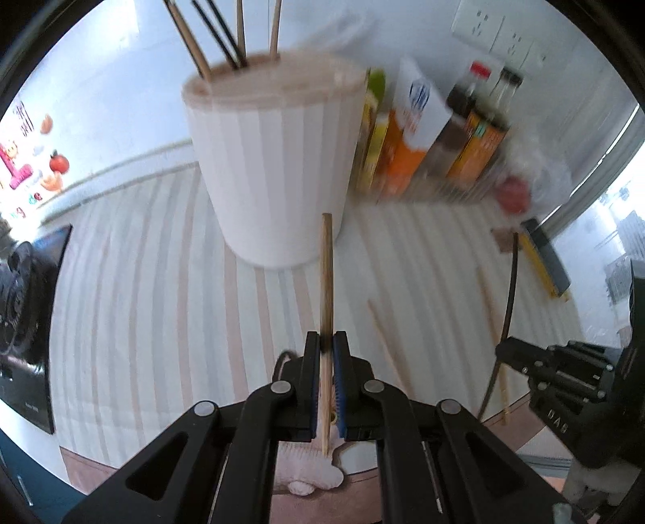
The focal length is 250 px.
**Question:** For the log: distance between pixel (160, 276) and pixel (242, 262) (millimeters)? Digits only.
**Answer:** 116

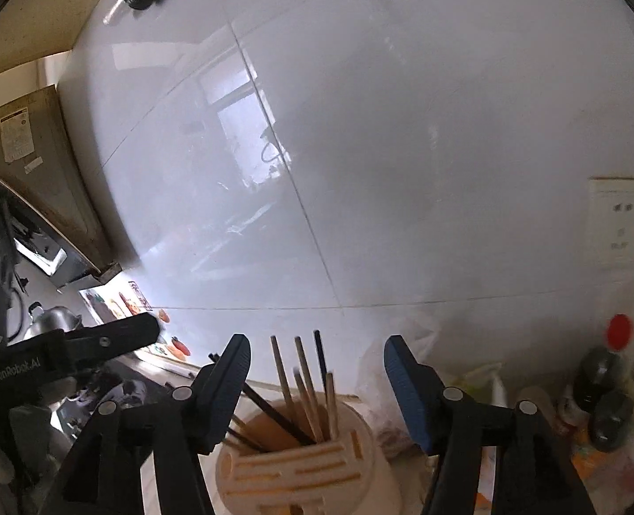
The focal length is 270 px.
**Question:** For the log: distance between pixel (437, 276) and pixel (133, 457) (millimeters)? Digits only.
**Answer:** 256

